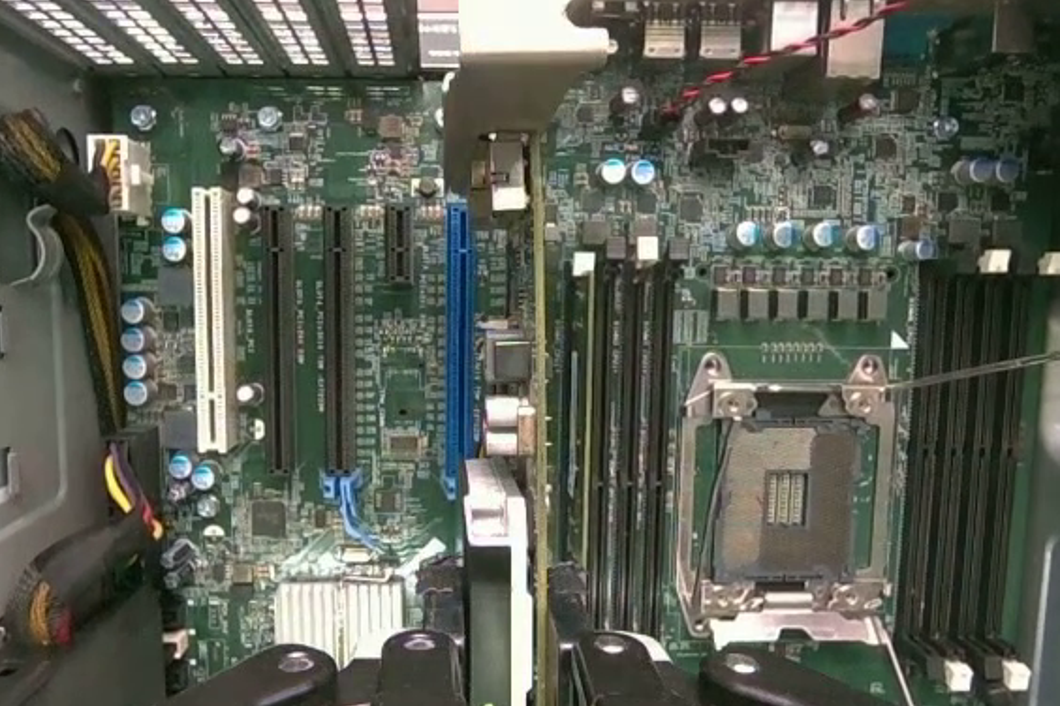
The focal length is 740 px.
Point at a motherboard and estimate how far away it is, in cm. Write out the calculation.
Pixel: (748, 245)
Endpoints: (126, 398), (1035, 388)
Size in the image = √((1035 − 126)² + (398 − 388)²) = 909 px
Actual size ≈ 31.7 cm
Distance = focal length × actual size ÷ size in the image = 740 × 31.7 ÷ 909 = 25.8 cm
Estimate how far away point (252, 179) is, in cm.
24.4
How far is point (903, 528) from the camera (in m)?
0.264
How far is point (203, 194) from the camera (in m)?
0.233
